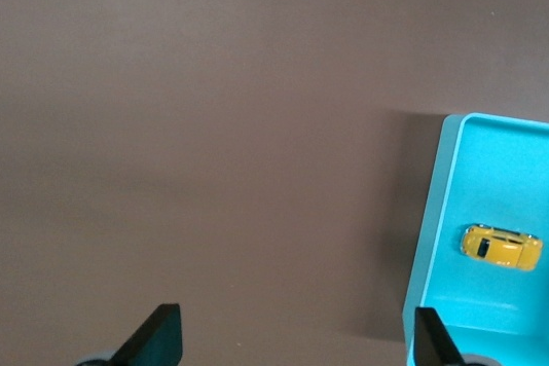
width of the car in scene (centimeters) ... 5
more distant of the bin / the car ... car
max dimension of the car (centimeters) ... 10
